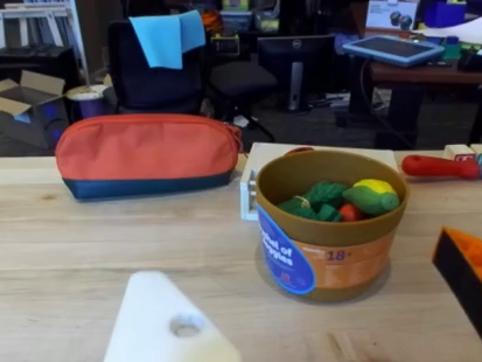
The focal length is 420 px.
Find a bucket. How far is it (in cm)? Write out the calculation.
Position in the image: (326, 256)
Edge pixels: (260, 225), (396, 225)
Size in pixels = 396 - 260 = 136 px
True size ≈ 11.6 cm
Depth = focal length × true size / size in pixels = 420 × 11.6 / 136 = 35.8 cm
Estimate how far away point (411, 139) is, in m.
1.652
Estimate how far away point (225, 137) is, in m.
0.557
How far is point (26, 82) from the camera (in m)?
3.027
